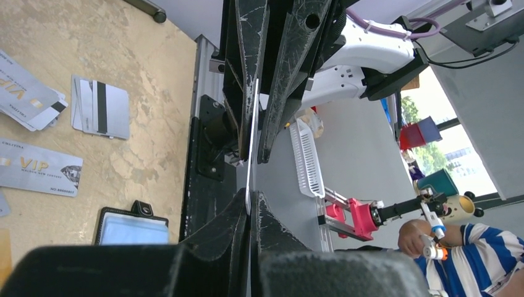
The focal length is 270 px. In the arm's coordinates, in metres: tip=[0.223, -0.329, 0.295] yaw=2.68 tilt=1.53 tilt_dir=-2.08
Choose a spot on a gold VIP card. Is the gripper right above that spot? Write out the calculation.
Gold VIP card: at (39, 169)
Spot straight below the gripper: (59, 274)
Offset right in the image ≈ -0.067 m
Offset up in the image ≈ 0.102 m
Image right, in the arm's axes = (cos(yaw), sin(yaw)) = (cos(2.68), sin(2.68)) = (-0.895, 0.445)
Image up, in the arm's axes = (-sin(yaw), cos(yaw)) = (-0.445, -0.895)
Move = offset right * image right + offset up * image up = -0.067 * (-0.895, 0.445) + 0.102 * (-0.445, -0.895) = (0.015, -0.121) m
Target = tip + move = (0.223, -0.329) + (0.015, -0.121) = (0.238, -0.450) m
Distance to move = sqrt(0.015^2 + (-0.121)^2) = 0.122 m
Lined up (within 0.02 m)? 0.122 >= 0.02, so no
